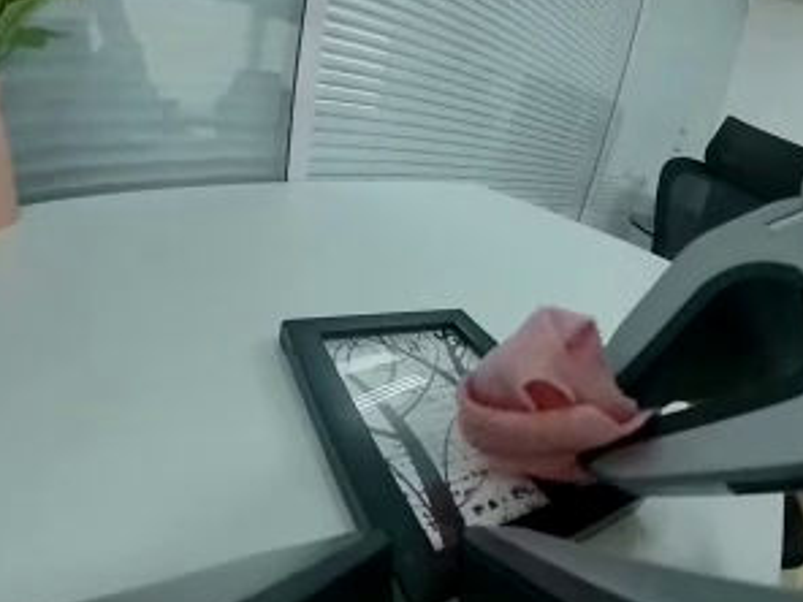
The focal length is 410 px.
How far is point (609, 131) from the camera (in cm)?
117.9
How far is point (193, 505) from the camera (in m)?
0.121
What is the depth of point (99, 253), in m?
0.259
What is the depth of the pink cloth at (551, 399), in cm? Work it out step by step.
Physical size ≈ 4.4 cm
Edges: (493, 347), (602, 446)
Size in the image = √((602 − 493)² + (446 − 347)²) = 147 px
Distance = focal length × physical size / size in the image = 410 × 4.4 / 147 = 12.3 cm
